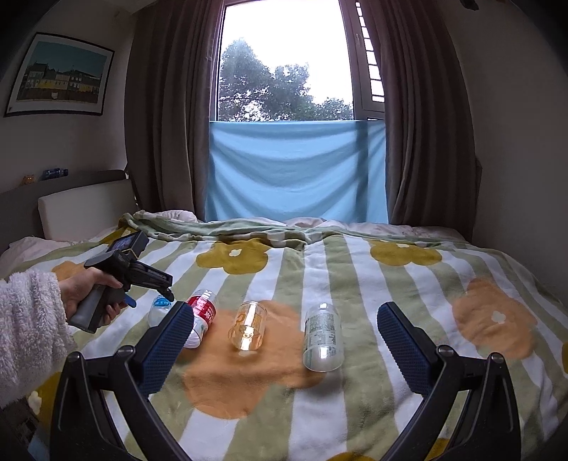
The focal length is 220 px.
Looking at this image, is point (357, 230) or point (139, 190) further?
point (139, 190)

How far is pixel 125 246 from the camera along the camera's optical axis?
11.62 inches

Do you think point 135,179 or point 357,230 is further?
point 135,179

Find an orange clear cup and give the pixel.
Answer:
(249, 326)

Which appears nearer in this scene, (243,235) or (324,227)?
(243,235)

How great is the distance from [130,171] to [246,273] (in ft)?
3.583

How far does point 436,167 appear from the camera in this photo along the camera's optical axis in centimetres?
90.2

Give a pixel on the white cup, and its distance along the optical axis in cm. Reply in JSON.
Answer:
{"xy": [160, 309], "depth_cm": 34.7}

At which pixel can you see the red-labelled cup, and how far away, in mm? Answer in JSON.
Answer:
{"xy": [202, 312], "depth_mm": 366}

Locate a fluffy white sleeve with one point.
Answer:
(32, 319)

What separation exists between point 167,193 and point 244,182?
454 mm

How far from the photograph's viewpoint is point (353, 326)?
15.42 inches

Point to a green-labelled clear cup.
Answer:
[323,337]

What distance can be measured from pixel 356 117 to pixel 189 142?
94.1 cm

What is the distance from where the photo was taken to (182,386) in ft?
0.825

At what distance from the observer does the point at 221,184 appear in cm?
124.6

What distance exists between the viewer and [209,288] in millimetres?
534

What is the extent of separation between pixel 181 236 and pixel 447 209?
1.335 metres

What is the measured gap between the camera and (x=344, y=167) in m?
1.150

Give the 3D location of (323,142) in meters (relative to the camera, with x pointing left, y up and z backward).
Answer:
(-0.219, 0.562, -1.117)

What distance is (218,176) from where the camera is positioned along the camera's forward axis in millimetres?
1231

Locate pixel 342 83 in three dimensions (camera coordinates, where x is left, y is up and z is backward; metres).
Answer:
(-0.345, 0.959, -1.028)
